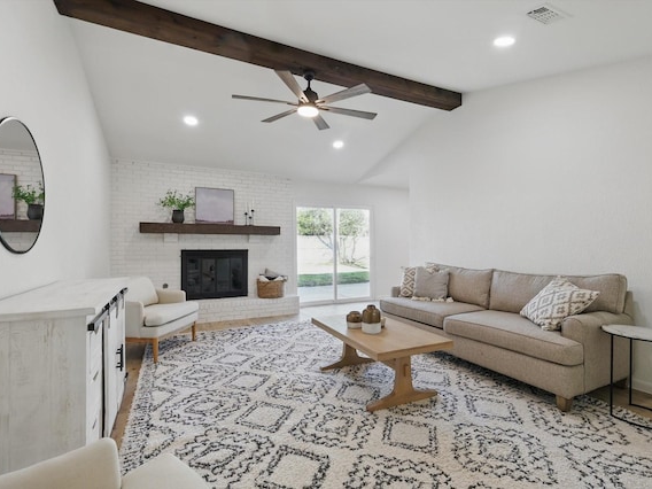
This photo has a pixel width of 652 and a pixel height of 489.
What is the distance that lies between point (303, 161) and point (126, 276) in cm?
313

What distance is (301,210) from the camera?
6.58 meters

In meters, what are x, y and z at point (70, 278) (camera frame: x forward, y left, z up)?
(2.84, 2.01, -0.27)

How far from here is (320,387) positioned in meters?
2.86

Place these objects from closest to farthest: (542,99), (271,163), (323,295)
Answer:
(542,99)
(271,163)
(323,295)

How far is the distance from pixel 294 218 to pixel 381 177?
1.75m

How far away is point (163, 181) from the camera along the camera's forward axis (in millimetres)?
5426

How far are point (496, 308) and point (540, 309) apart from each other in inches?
30.6

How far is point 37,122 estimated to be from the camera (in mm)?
2168

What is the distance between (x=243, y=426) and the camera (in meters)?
2.27

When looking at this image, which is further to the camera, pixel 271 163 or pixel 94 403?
pixel 271 163

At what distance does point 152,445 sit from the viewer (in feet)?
6.78

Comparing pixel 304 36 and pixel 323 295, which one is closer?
pixel 304 36

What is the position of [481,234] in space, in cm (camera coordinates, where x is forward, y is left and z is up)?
(428, -189, 12)

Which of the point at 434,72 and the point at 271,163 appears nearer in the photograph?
the point at 434,72

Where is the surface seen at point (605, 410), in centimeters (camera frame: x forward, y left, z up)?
(247, -197, -117)

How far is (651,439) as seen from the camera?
6.85ft

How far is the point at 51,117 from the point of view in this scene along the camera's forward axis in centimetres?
242

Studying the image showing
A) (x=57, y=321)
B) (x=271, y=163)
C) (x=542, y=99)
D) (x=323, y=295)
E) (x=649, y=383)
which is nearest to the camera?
(x=57, y=321)

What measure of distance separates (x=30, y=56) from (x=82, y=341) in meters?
1.72

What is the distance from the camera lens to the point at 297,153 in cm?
549

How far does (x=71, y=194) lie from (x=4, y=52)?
1385mm

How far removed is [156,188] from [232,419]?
4095mm
